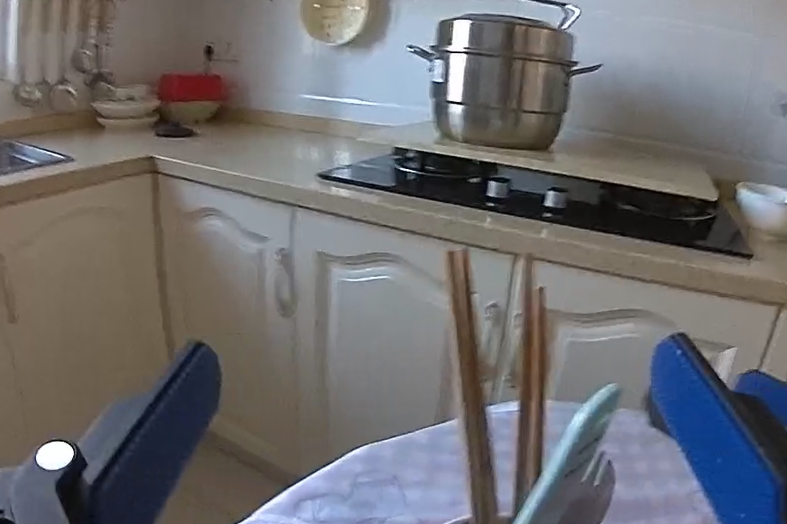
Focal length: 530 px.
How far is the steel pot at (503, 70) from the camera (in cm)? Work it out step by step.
True size ≈ 28.0 cm
Edge pixels: (432, 106), (570, 57)
Size in the image = √((570 − 432)² + (106 − 57)²) = 146 px
Depth = focal length × true size / size in the image = 530 × 28.0 / 146 = 101.6 cm
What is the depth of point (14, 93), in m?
1.119
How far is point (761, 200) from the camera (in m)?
0.776
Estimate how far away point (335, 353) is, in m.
0.954
